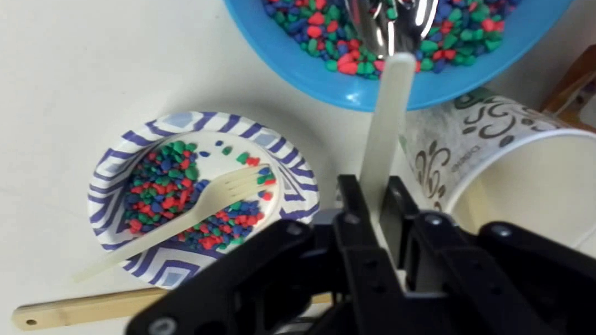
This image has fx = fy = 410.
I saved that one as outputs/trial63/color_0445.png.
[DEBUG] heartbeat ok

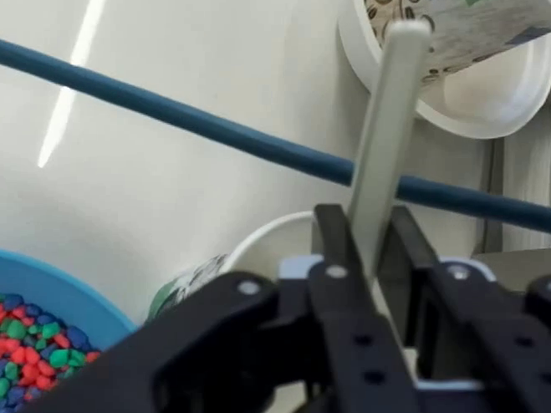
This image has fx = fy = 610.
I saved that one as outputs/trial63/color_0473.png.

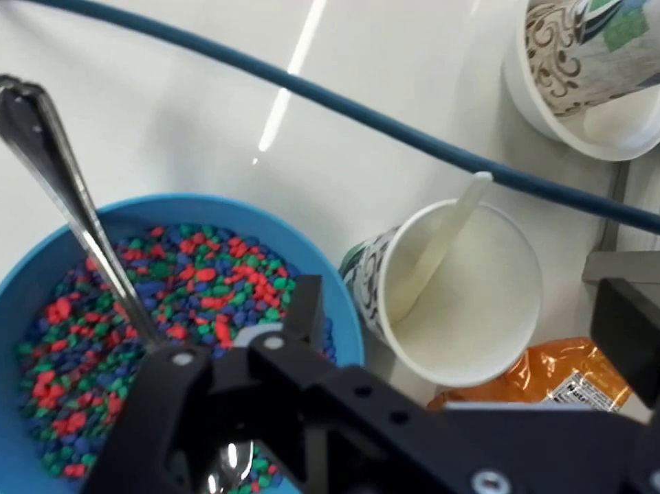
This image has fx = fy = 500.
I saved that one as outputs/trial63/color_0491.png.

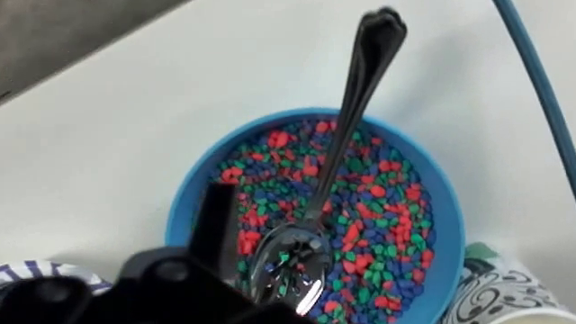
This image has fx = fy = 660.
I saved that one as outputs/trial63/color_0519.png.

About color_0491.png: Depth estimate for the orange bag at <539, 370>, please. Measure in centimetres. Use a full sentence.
The orange bag at <539, 370> is at a depth of 32.8 cm.
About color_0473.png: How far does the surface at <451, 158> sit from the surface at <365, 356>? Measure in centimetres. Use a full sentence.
The straight-line distance between the surface at <365, 356> and the surface at <451, 158> is 32.3 cm.
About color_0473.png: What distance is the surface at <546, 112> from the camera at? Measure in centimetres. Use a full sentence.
Seen from the camera, the surface at <546, 112> lies at a depth of 39.4 cm.
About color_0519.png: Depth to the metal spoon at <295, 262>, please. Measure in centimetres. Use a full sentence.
The z-distance from the camera to the metal spoon at <295, 262> is 40.9 cm.
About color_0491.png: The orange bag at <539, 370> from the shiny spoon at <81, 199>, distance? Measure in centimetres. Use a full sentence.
In the real scene, the orange bag at <539, 370> and the shiny spoon at <81, 199> are separated by 28.6 cm, point to point.
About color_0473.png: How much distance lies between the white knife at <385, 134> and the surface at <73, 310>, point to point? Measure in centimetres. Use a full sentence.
The distance from the white knife at <385, 134> to the surface at <73, 310> is 13.4 cm.
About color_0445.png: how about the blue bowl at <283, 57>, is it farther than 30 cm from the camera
no
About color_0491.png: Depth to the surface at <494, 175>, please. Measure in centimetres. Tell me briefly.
The depth of the surface at <494, 175> is 22.2 cm.
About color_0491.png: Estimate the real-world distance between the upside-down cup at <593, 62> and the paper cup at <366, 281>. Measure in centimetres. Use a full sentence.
The 3D distance between the upside-down cup at <593, 62> and the paper cup at <366, 281> comes to 21.6 cm.
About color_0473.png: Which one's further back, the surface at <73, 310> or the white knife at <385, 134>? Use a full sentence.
Between the surface at <73, 310> and the white knife at <385, 134>, the more distant from the lens is the surface at <73, 310>.
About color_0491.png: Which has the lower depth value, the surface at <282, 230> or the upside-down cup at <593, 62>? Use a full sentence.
Between the surface at <282, 230> and the upside-down cup at <593, 62>, the one that comes first in depth is the surface at <282, 230>.
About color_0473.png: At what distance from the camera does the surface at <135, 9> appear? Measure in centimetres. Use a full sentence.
The surface at <135, 9> has a depth from the camera of 30.6 cm.
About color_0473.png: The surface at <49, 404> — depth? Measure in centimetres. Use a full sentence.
The distance from the camera to the surface at <49, 404> is 9.2 cm.
